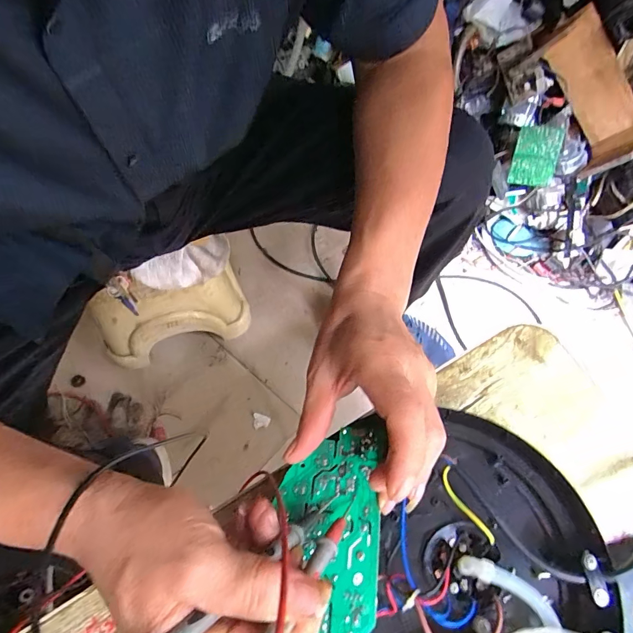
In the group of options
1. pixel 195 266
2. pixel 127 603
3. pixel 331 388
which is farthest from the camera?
pixel 195 266

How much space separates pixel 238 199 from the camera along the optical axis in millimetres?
519

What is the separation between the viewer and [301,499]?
0.859 feet

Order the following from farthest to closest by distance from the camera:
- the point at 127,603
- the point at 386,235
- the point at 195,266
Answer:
the point at 195,266, the point at 386,235, the point at 127,603

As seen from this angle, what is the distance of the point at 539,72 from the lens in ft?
2.809

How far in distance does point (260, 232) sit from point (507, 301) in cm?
61.8

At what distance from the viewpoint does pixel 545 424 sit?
1.091ft

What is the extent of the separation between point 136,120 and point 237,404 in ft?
2.015

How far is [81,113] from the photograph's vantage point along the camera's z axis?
10.39 inches

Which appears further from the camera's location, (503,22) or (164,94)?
(503,22)

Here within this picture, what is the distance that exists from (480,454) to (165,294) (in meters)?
0.582

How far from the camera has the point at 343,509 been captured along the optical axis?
0.259 m

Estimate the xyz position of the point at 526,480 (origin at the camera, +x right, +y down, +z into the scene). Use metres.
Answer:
(0.154, 0.121, 0.275)

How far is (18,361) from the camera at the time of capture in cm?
37.8

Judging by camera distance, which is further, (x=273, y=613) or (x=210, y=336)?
(x=210, y=336)

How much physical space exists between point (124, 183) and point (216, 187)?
198 mm

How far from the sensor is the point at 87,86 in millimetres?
256

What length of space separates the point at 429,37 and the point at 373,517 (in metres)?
0.373

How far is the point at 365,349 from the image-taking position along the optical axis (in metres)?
0.237

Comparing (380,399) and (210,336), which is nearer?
(380,399)

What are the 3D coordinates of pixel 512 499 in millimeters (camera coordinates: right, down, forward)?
(146, 136, 278)

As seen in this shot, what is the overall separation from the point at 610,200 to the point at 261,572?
1.087 metres

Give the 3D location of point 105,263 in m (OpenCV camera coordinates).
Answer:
(-0.245, -0.059, 0.487)
